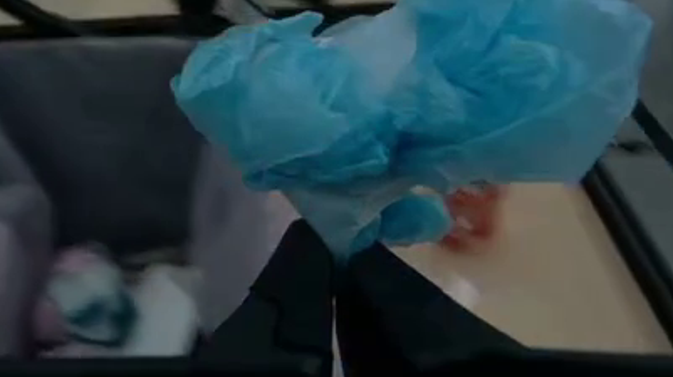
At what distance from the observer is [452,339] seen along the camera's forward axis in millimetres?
64

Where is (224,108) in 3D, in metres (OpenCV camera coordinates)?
(-0.019, -0.013, 0.087)

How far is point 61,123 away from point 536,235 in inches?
17.46

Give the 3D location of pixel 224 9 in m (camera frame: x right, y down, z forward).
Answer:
(-0.131, -0.208, 0.605)

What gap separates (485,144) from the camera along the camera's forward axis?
95mm

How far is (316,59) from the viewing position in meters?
0.09

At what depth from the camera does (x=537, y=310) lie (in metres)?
0.49

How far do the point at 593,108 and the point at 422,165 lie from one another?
0.096ft

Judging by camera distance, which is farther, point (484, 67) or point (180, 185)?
point (180, 185)

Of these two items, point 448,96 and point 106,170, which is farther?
point 106,170

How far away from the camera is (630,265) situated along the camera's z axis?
52.3 centimetres

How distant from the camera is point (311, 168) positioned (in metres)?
0.09

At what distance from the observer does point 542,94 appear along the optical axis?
0.09m

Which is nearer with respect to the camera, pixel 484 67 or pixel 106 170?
pixel 484 67

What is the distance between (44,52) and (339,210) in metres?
0.24

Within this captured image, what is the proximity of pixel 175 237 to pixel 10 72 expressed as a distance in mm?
152

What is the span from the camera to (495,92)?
9.2 centimetres
